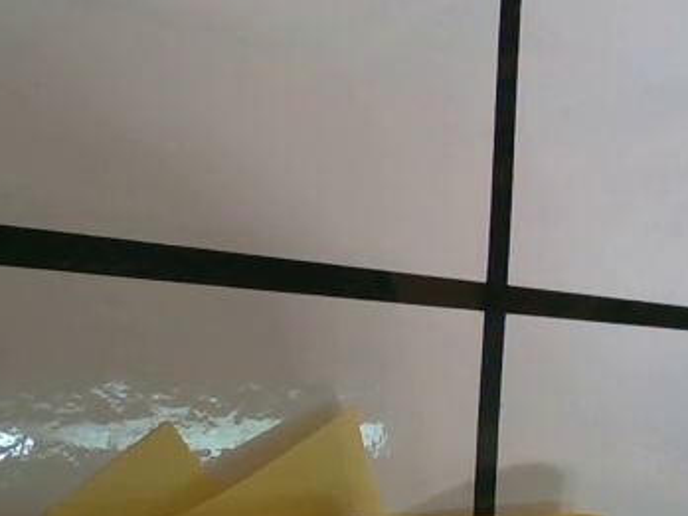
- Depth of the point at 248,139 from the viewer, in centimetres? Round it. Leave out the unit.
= 9
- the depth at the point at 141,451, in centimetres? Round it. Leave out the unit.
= 8
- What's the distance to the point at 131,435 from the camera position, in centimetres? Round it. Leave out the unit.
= 8
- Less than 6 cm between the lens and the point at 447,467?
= no
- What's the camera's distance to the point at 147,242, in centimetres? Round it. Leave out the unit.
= 8
